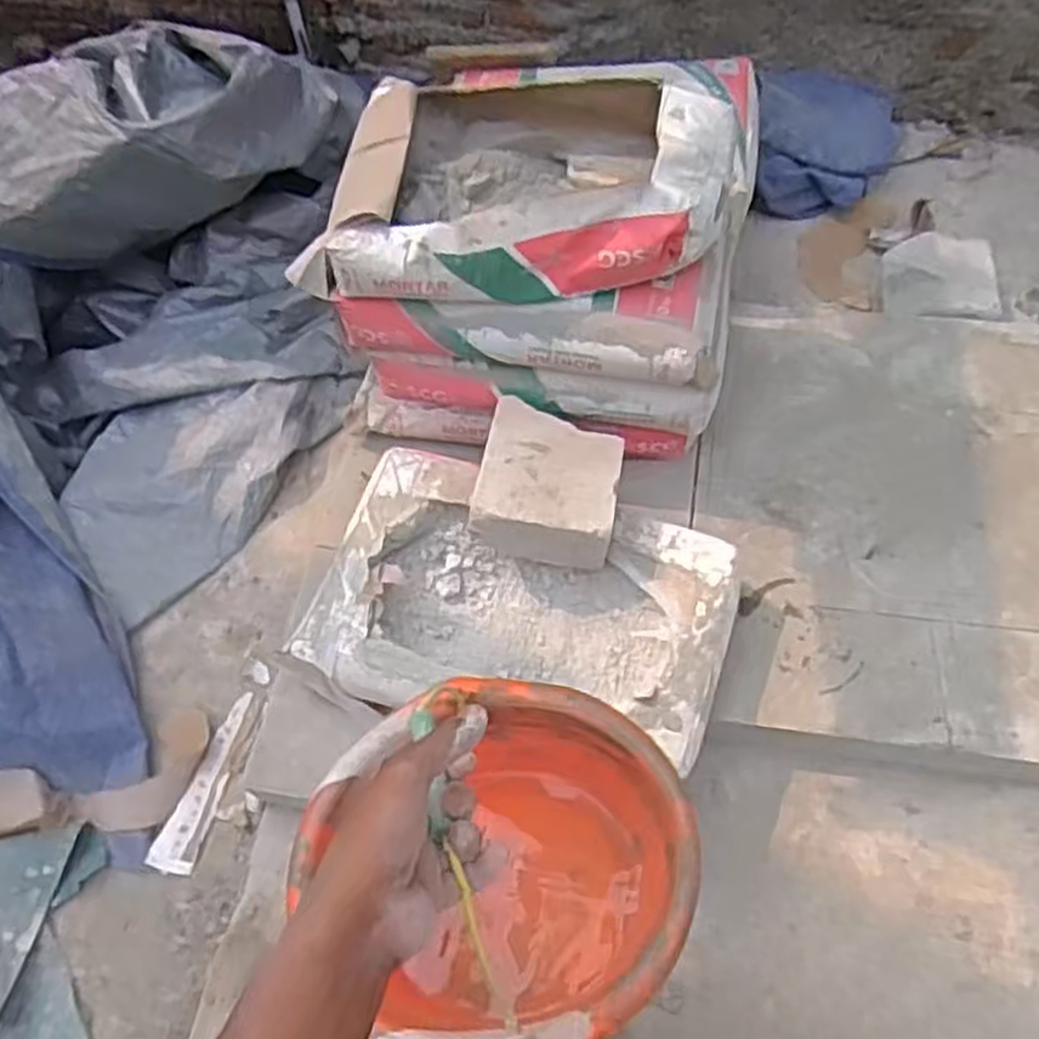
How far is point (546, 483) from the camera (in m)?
1.270
